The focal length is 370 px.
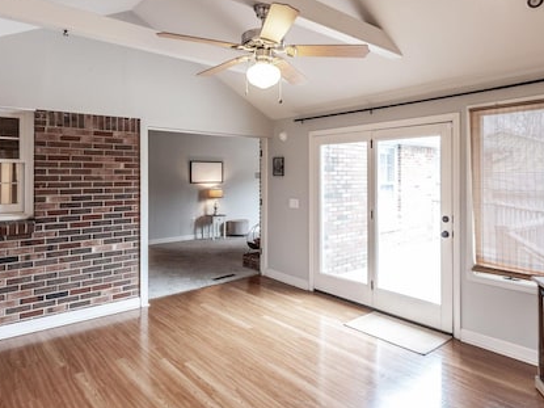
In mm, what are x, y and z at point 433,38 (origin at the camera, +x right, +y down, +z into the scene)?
(1270, -1307, 2819)

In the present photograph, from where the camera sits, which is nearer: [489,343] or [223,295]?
[489,343]

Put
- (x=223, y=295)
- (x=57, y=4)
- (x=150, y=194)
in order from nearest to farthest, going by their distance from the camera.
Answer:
(x=57, y=4), (x=223, y=295), (x=150, y=194)

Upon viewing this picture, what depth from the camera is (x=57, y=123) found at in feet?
12.1

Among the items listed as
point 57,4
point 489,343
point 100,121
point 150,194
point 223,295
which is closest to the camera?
point 57,4

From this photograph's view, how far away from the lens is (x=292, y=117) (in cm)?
504

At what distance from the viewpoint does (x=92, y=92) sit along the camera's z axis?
385cm

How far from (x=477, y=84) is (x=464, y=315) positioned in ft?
6.81

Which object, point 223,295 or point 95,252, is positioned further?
point 223,295

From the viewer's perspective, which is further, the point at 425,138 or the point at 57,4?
the point at 425,138

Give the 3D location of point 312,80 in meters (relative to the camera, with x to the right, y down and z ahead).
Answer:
(0.45, -1.38, 4.01)

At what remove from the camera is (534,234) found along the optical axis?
9.84ft

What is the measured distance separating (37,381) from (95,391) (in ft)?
1.67

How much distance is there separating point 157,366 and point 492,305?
112 inches

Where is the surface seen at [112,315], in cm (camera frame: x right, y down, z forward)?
(-174, 119, 414)

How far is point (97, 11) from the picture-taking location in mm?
3609

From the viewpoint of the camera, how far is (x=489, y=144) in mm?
3195

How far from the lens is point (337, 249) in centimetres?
468

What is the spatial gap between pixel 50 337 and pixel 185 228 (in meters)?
5.23

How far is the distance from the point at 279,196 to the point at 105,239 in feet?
7.75

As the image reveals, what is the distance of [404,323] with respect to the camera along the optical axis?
3.86m

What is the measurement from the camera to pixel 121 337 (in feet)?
11.7

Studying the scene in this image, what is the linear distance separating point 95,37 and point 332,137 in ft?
9.13
